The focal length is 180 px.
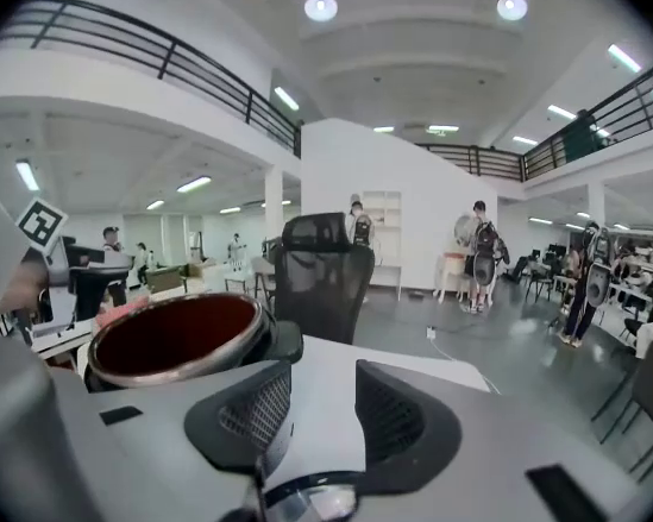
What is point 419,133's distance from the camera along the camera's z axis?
5.023m

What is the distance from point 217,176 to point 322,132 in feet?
8.842

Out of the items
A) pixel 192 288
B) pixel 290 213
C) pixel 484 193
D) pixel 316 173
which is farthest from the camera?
pixel 290 213

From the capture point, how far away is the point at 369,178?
333.9cm

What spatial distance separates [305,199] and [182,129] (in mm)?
2721

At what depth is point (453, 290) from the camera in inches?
118.43

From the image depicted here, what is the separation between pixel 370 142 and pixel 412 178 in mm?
1121

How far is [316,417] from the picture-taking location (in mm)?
247

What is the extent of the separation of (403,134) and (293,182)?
4.313m

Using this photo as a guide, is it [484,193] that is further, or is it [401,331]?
[484,193]

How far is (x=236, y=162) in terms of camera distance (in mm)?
3257

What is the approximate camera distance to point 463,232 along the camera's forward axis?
9.310ft

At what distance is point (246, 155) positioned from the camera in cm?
253.2

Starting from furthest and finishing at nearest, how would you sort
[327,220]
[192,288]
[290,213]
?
[290,213] → [192,288] → [327,220]

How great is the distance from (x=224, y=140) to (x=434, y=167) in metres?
3.503

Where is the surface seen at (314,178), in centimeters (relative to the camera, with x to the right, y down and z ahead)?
(-25.5, -180.3, 378.4)

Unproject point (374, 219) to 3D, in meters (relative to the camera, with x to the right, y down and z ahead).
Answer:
(0.908, -0.800, 3.364)

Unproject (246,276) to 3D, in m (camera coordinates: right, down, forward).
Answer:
(-1.260, 0.237, 2.702)

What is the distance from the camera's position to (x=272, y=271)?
8.258ft

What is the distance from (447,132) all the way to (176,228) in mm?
9552

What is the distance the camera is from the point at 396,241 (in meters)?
3.297

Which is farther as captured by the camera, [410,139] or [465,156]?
[410,139]

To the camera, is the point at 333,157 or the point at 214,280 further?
the point at 214,280
